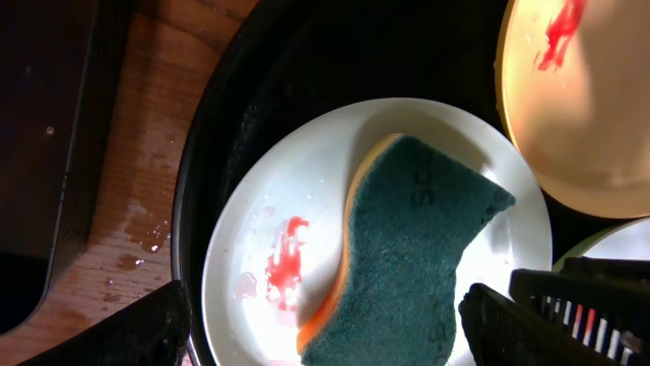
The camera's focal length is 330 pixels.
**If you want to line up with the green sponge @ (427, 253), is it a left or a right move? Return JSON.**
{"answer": "right"}

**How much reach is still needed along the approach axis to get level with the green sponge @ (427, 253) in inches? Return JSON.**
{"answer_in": 2.0}

